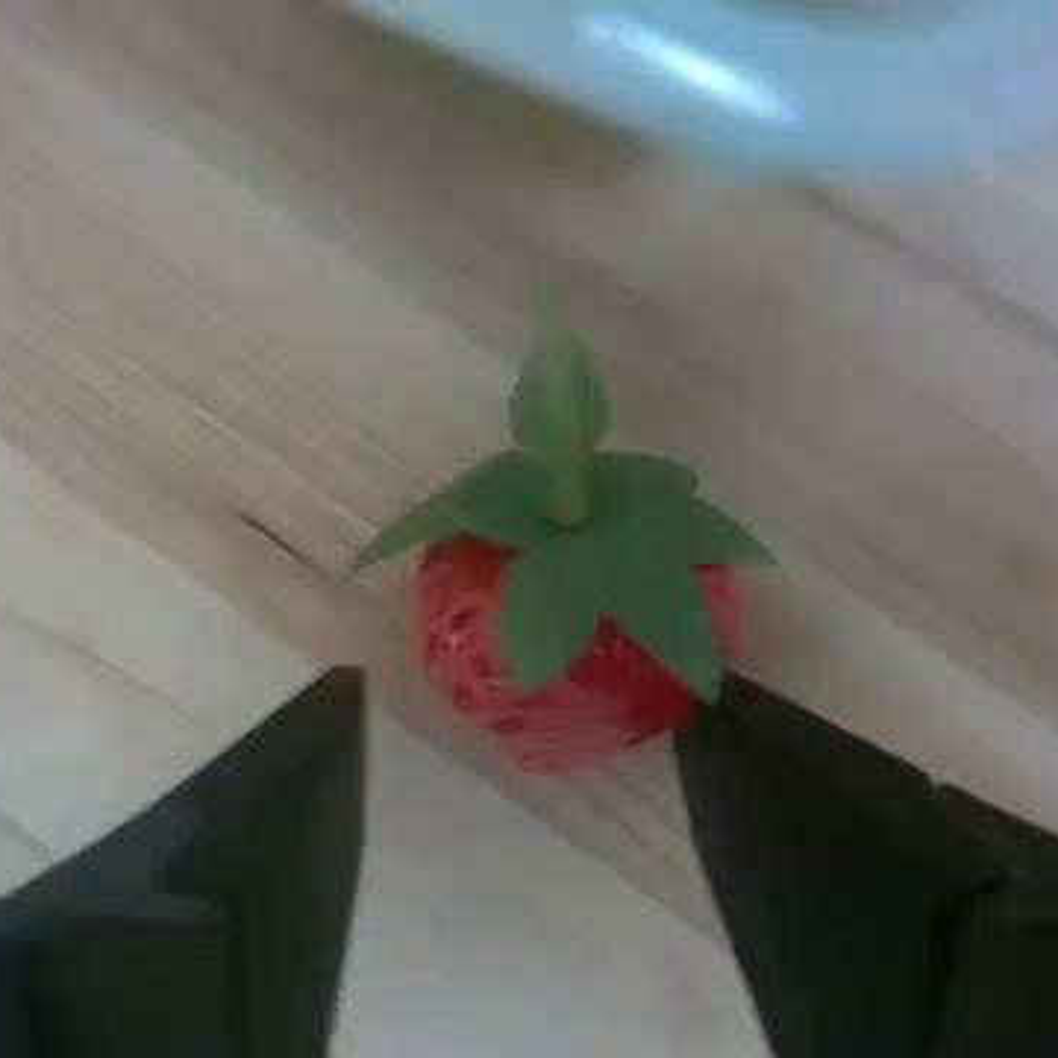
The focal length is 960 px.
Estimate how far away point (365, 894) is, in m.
0.123
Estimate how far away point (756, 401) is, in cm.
10.9
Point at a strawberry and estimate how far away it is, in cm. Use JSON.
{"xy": [577, 577], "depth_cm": 8.8}
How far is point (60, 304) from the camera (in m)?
0.121
